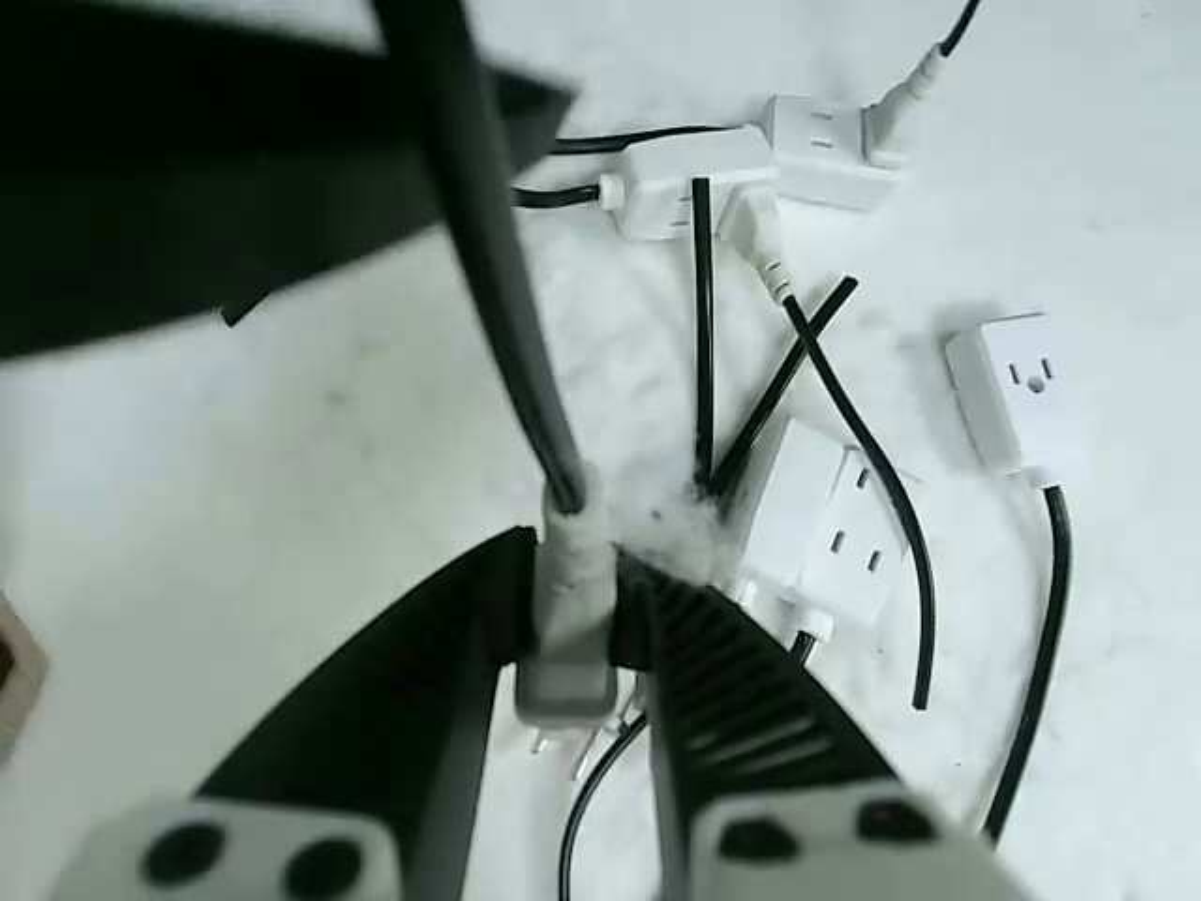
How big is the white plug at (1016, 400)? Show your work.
Real size ≈ 5.5 cm
Opposite edges: (994, 321), (1041, 487)
Size in pixels = √((1041 − 994)² + (487 − 321)²) = 173 px
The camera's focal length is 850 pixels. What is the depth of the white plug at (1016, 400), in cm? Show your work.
Distance = focal length × real size ÷ size in pixels = 850 × 5.5 ÷ 173 = 27.0 cm
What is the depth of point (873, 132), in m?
0.281
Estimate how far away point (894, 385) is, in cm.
28.9
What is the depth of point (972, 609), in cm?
26.7
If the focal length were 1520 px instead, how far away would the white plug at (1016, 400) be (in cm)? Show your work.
Distance = focal length × real size ÷ size in pixels = 1520 × 5.5 ÷ 173 = 48.3 cm
